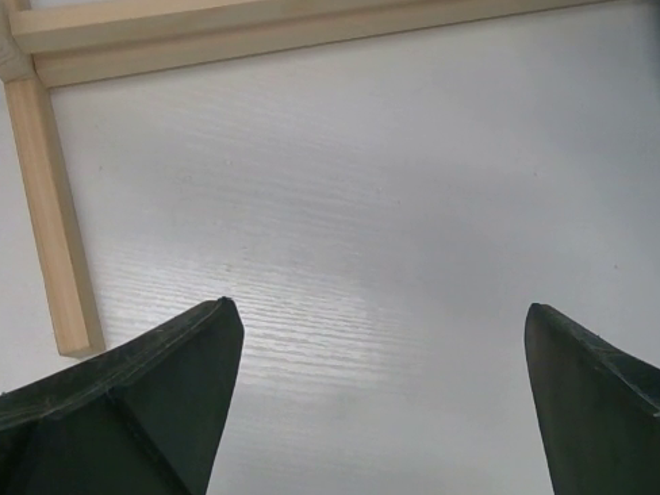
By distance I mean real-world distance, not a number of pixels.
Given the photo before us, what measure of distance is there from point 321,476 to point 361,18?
0.231m

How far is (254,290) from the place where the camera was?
28.3 centimetres

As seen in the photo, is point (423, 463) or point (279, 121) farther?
point (279, 121)

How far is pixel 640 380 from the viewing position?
3.40 inches

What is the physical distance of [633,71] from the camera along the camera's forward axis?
344 mm

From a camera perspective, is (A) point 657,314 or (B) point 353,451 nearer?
(B) point 353,451

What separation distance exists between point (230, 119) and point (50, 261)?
107 millimetres

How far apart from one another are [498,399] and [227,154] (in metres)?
0.181

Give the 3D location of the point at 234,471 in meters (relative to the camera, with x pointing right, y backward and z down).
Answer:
(-0.041, -0.263, 0.098)

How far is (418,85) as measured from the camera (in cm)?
32.2

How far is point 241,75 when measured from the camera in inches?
12.17

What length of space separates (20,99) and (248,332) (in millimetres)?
140

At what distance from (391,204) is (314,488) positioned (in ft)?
0.462

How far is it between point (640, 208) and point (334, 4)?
20.4cm

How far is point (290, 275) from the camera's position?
28.7cm

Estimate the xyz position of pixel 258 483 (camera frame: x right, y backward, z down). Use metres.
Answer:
(-0.030, -0.262, 0.104)

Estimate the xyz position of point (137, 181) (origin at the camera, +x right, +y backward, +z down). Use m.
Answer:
(-0.090, -0.289, -0.031)

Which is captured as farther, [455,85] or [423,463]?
[455,85]

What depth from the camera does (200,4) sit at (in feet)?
0.890

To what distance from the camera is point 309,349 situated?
10.99 inches

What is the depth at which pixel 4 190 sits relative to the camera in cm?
28.1
